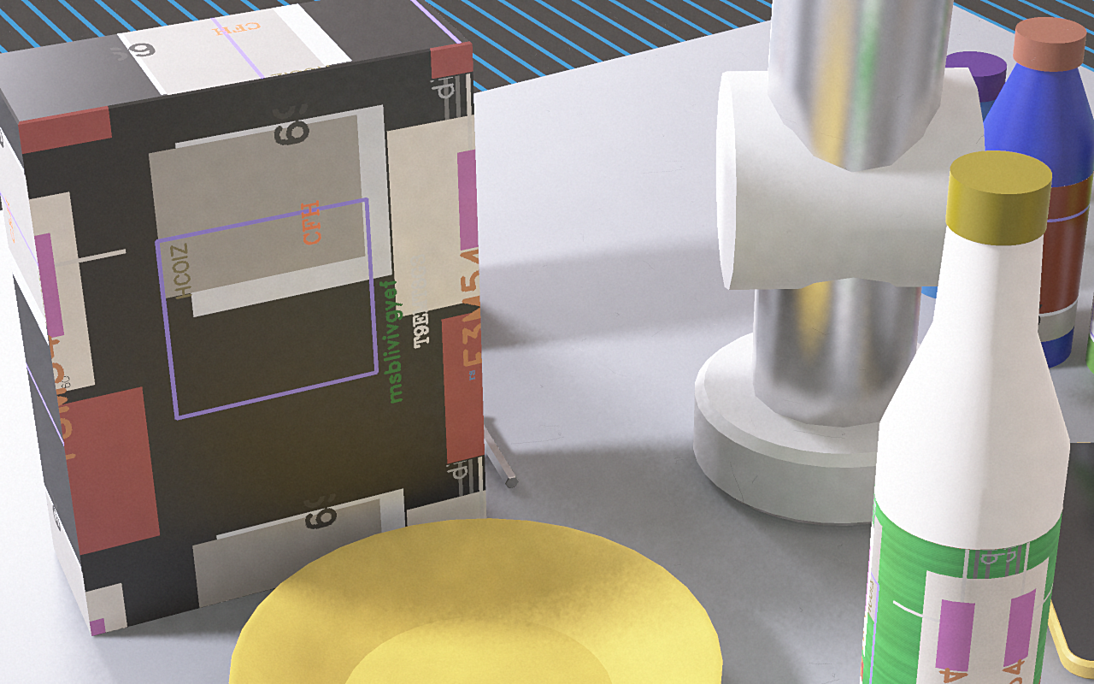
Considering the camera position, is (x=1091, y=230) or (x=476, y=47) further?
(x=476, y=47)

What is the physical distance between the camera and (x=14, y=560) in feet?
2.901

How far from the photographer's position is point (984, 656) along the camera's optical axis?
708 millimetres

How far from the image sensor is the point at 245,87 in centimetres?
76.1

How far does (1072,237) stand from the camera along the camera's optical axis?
3.195 feet

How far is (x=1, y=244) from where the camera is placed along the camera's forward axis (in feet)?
3.684

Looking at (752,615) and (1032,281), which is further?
(752,615)

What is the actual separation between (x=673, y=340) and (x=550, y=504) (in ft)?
0.480

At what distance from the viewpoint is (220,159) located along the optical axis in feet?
2.524

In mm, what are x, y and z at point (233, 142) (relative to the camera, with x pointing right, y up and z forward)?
(-109, 70, 768)

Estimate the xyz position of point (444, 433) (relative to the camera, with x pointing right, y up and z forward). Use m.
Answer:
(-0.040, -0.036, 0.864)

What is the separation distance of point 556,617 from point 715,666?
0.079m

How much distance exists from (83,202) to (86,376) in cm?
6.8

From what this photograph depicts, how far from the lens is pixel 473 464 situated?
0.877 m

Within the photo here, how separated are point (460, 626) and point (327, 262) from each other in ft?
0.487

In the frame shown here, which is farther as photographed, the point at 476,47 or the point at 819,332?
the point at 476,47

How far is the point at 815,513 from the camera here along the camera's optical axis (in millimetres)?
892

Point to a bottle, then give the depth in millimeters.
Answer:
(972, 454), 674 millimeters
